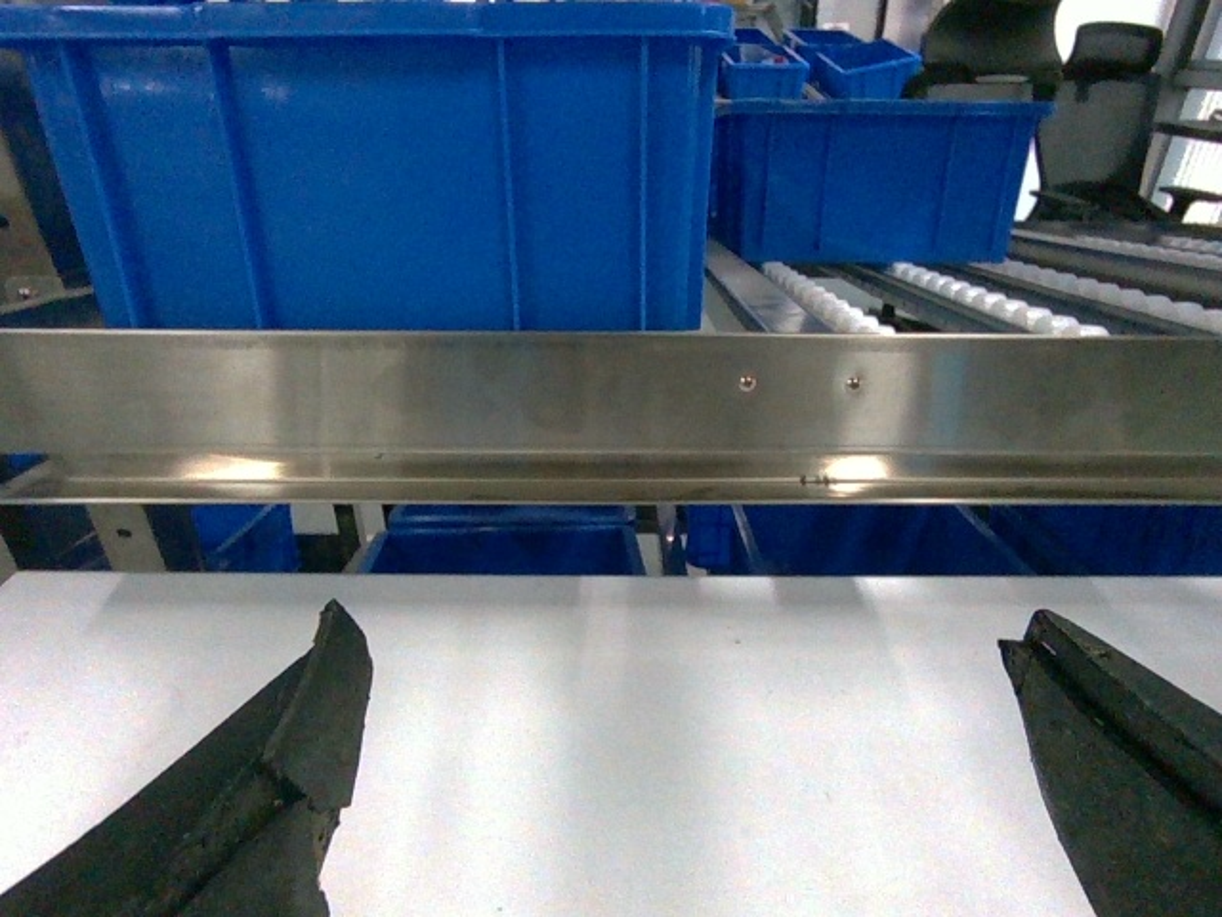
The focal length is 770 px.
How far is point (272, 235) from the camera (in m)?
0.391
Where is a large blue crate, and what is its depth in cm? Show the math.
Pixel: (382, 174)
Edges: (56, 165), (709, 165)
Size in the image = 709 - 56 = 653 px
True size ≈ 32.6 cm
Distance = focal length × true size / size in the image = 770 × 32.6 / 653 = 38.4 cm
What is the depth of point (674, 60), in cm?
35.4
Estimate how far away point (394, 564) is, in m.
1.031
